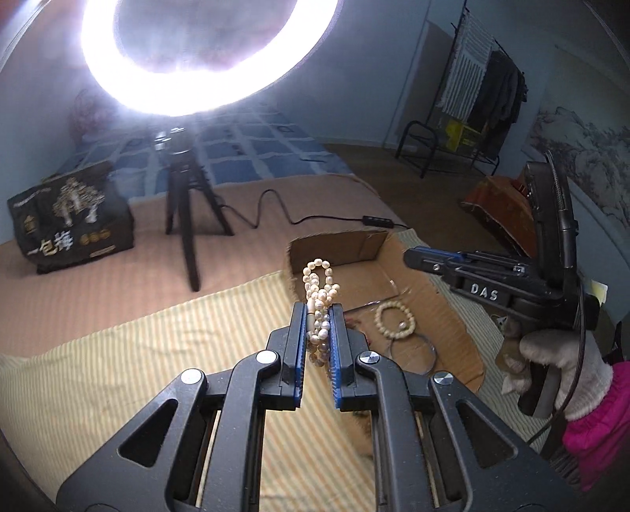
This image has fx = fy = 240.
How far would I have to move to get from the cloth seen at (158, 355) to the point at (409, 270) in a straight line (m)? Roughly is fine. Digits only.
0.34
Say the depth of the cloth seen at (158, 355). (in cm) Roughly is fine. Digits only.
21
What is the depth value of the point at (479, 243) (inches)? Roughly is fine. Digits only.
47
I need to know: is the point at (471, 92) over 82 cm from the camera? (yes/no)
Yes
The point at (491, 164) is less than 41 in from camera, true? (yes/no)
No
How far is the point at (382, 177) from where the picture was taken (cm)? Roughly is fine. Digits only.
151
